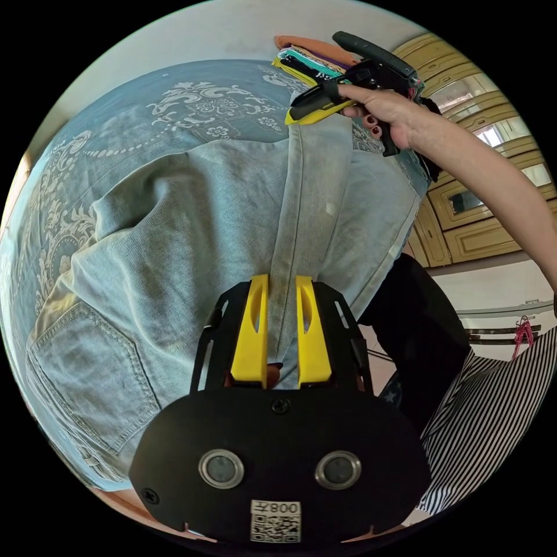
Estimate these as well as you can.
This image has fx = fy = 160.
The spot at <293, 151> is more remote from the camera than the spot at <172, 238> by 10.7 cm.
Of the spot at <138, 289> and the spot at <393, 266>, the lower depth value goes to the spot at <138, 289>.
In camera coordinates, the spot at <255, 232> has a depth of 20.1 cm.
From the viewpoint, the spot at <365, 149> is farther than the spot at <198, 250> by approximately 22.5 cm.
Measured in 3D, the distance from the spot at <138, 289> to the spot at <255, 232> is 14.8 cm.
